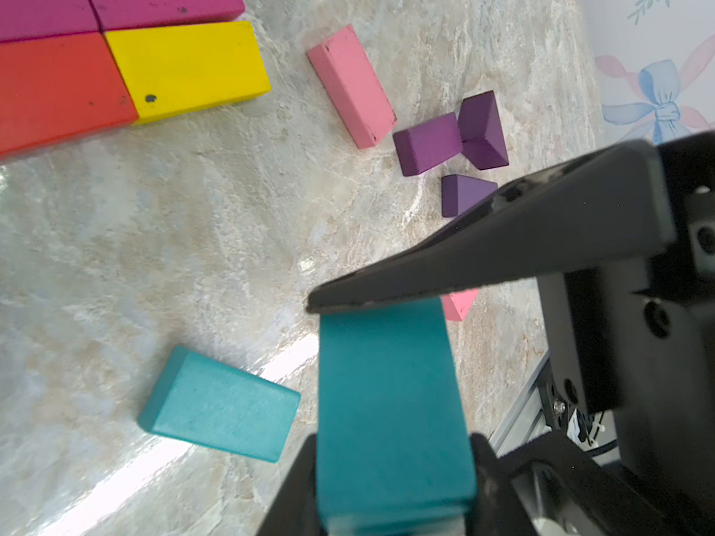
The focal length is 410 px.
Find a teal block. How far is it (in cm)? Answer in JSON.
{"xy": [211, 405], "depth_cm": 16.6}
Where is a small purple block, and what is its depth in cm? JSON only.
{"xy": [429, 143], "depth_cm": 28.1}
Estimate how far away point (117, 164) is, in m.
0.16
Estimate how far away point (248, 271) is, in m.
0.20
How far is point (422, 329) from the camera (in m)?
0.10
